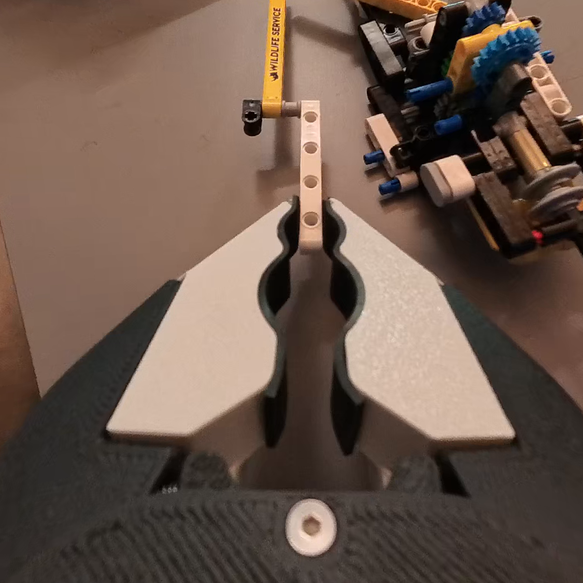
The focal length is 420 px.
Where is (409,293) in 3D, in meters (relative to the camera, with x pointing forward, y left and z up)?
(0.091, -0.026, 0.001)

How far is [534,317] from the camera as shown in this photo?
0.153m

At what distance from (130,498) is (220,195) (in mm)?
142

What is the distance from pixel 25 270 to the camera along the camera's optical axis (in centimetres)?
18.5

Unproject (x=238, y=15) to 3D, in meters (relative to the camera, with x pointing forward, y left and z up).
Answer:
(0.212, 0.029, 0.154)

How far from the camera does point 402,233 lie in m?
0.168

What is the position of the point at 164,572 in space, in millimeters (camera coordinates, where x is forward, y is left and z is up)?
(52, 14, -30)

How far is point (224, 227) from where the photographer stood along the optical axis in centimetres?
17.9

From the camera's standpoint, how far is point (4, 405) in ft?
0.726

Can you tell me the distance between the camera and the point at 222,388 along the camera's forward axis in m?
0.074

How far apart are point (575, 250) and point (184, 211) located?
0.162 m

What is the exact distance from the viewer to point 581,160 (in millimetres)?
131

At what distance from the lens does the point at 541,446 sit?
6.4 centimetres

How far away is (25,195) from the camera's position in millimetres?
196
